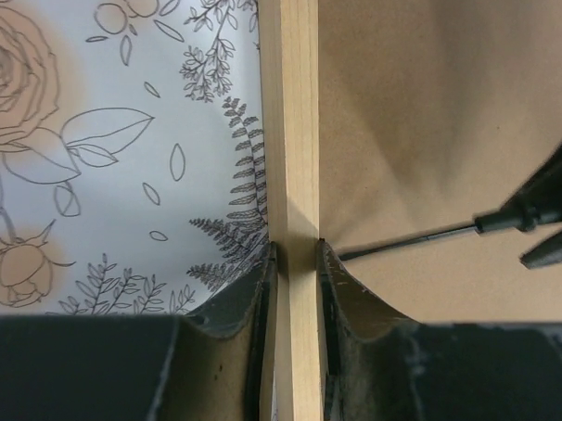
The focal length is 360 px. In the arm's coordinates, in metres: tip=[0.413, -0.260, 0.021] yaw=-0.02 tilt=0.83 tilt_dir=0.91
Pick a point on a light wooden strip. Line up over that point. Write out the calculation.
Light wooden strip: at (287, 2)
Spot straight below the gripper: (297, 253)
Gap right in the picture: about -0.007 m
Gap up in the picture: about 0.091 m
Picture right, in the arm's axes = (cos(yaw), sin(yaw)) = (cos(-0.02), sin(-0.02)) = (1.000, -0.020)
Picture up, in the arm's axes = (-sin(yaw), cos(yaw)) = (0.020, 1.000)
Move = gap right * picture right + gap up * picture up = -0.007 * (1.000, -0.020) + 0.091 * (0.020, 1.000) = (-0.005, 0.091) m
Target = tip + move = (0.413, -0.260) + (-0.005, 0.091) = (0.408, -0.169) m
Length of the move = sqrt((-0.005)^2 + 0.091^2) = 0.091 m
Lined up already (within 0.02 m)? 0.091 >= 0.02, so no
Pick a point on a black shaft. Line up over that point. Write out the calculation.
Black shaft: at (406, 240)
Spot straight below the gripper: (297, 253)
Gap right in the picture: about 0.064 m
Gap up in the picture: about -0.006 m (as if seen from straight overhead; perspective puts the point's pixel above the landing spot)
Picture right, in the arm's axes = (cos(yaw), sin(yaw)) = (cos(-0.02), sin(-0.02)) = (1.000, -0.020)
Picture up, in the arm's axes = (-sin(yaw), cos(yaw)) = (0.020, 1.000)
Move = gap right * picture right + gap up * picture up = 0.064 * (1.000, -0.020) + (-0.006) * (0.020, 1.000) = (0.064, -0.007) m
Target = tip + move = (0.413, -0.260) + (0.064, -0.007) = (0.477, -0.267) m
Length of the move = sqrt(0.064^2 + (-0.007)^2) = 0.064 m
Lined up already (within 0.02 m)? 0.064 >= 0.02, so no
